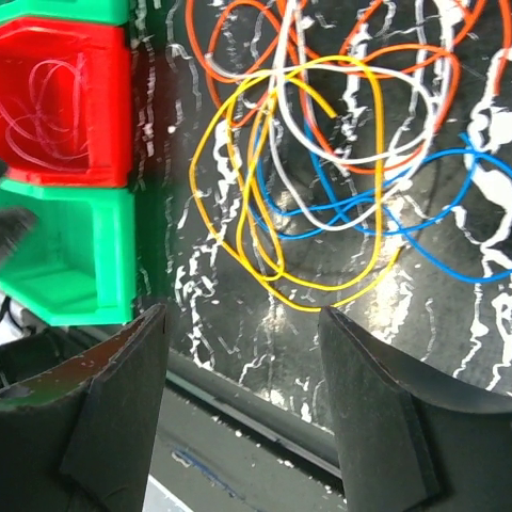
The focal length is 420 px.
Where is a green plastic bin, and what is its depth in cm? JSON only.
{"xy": [69, 271], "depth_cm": 47.0}
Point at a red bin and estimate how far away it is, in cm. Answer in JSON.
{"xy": [48, 80], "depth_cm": 42.9}
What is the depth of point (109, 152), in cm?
33.1
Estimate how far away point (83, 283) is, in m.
0.435
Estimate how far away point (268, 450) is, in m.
0.326
